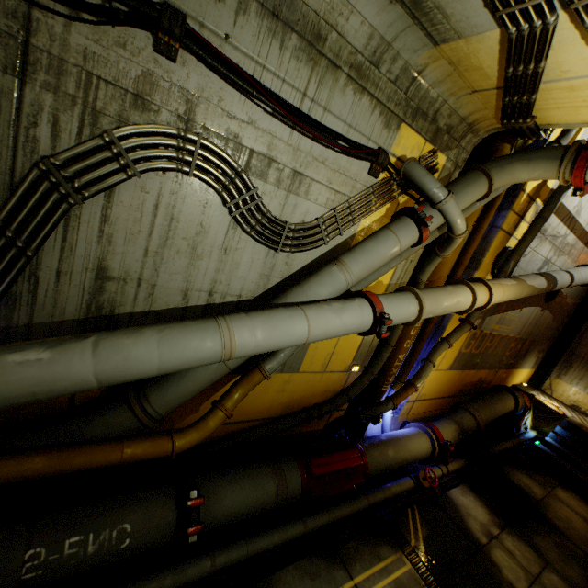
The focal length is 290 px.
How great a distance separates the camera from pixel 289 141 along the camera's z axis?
3693 mm

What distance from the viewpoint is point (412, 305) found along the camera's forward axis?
4391mm

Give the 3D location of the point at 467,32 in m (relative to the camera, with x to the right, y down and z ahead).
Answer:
(1.94, -2.92, 3.29)

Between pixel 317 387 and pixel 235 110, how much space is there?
16.2ft

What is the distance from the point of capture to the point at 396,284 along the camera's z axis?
591 centimetres

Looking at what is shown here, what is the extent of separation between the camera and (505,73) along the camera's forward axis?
3502 millimetres

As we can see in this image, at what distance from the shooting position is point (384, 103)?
4.12 meters

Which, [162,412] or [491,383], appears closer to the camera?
[162,412]

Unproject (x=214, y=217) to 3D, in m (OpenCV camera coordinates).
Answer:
(-0.98, -0.94, 3.62)

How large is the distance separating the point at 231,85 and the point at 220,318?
246 centimetres

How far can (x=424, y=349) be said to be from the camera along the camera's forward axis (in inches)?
318

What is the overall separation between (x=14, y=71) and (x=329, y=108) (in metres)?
3.10

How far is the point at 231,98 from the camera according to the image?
3.19m

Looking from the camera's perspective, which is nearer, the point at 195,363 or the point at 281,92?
the point at 195,363

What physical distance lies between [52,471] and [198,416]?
2.17m

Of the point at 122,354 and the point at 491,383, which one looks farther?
the point at 491,383

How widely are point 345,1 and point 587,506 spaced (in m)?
13.0

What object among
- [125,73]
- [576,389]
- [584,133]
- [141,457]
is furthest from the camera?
[576,389]

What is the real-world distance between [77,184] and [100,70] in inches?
40.1

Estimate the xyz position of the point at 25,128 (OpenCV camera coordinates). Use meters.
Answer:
(-2.31, -1.43, 2.53)

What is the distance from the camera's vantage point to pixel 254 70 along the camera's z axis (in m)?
3.19

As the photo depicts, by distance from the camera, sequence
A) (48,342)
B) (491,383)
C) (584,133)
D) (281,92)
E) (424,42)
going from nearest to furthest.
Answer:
(48,342) → (281,92) → (424,42) → (584,133) → (491,383)

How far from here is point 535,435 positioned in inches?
428
